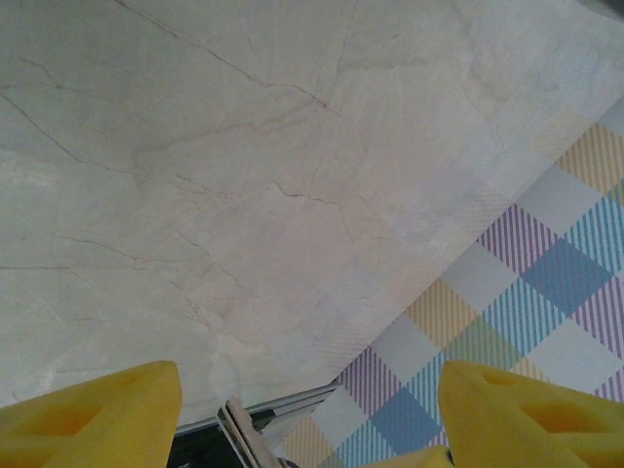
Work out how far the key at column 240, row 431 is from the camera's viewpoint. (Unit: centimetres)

About 41.2 centimetres.

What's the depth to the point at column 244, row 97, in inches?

About 5.8 inches.

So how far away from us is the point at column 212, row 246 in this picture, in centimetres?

About 19.9 centimetres.

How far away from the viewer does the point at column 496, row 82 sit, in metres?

About 0.271 metres.

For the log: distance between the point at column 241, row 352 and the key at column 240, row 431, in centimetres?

About 14.9 centimetres.

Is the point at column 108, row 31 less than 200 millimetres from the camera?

Yes.

